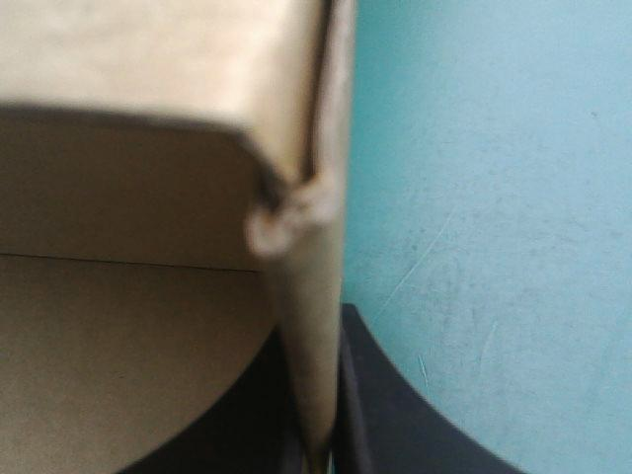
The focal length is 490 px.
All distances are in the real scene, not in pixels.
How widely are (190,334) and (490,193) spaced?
0.153m

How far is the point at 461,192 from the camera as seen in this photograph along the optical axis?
233 mm

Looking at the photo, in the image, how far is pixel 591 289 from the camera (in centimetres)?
20.0

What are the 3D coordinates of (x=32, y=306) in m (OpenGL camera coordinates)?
(-0.139, -0.046, -0.242)

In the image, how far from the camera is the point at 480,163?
0.238 metres

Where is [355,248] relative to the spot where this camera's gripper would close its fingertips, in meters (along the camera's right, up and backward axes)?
(0.018, 0.016, -0.108)

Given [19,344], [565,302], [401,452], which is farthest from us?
[19,344]

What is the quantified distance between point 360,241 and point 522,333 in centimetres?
7.8

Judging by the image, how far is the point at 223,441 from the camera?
0.066m

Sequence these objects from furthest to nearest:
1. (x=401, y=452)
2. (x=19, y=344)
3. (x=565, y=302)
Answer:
(x=19, y=344) → (x=565, y=302) → (x=401, y=452)

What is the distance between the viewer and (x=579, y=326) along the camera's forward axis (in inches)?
7.66

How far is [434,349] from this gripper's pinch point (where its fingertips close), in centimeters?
9.5

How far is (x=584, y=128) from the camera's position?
0.236 metres

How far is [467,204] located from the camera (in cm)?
22.9

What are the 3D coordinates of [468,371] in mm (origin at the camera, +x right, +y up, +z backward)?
(61, -63, -195)

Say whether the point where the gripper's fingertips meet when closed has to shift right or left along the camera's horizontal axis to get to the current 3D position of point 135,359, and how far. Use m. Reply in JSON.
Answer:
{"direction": "left", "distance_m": 0.081}

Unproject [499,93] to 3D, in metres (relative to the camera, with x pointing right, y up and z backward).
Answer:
(0.096, 0.063, -0.255)

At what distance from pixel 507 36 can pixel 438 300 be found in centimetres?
15.8

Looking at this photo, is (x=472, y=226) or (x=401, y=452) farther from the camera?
(x=472, y=226)

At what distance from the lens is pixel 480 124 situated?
24.9 centimetres

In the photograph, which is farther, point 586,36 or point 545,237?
point 586,36

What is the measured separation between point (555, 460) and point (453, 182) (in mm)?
121

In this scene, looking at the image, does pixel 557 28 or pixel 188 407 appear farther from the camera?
pixel 557 28

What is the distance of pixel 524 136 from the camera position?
24.0 centimetres

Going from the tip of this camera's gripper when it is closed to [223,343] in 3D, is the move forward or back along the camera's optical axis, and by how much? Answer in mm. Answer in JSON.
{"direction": "forward", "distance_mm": 94}

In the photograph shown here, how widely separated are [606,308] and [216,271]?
0.549ft

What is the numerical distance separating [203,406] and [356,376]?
0.140 metres
